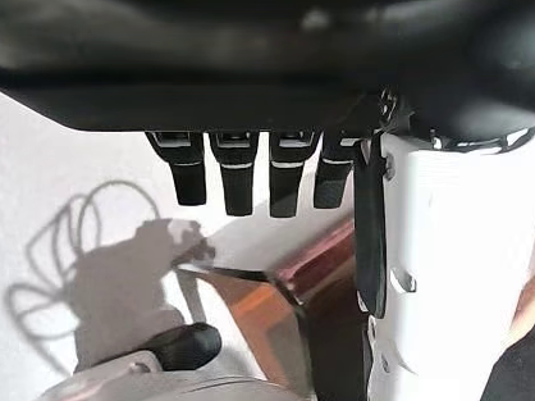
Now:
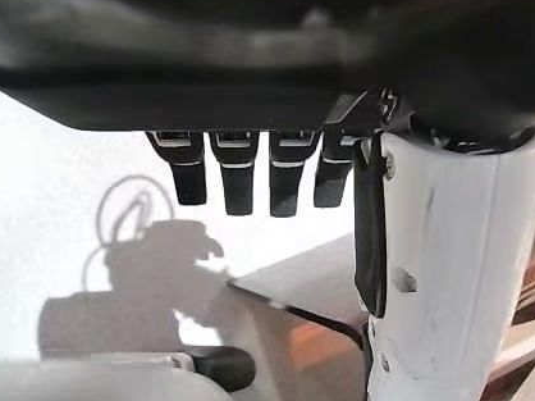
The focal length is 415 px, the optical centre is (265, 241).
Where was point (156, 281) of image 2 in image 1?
[94, 276]
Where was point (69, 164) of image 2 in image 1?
out of view
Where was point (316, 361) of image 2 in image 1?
[279, 319]
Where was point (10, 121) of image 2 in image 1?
out of view
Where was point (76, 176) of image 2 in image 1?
out of view
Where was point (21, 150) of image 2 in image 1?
out of view
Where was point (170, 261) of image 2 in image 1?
[104, 253]
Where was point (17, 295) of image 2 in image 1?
out of view
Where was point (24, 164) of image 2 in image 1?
out of view
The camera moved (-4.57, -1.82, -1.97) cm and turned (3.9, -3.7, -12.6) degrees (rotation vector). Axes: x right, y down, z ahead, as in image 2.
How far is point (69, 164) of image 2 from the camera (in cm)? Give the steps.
Match in image 1: out of view, so can't triangulate
Estimated depth: about 55.9 cm
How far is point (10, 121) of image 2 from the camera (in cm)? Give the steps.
Match in image 1: out of view, so can't triangulate
Estimated depth: about 54.7 cm
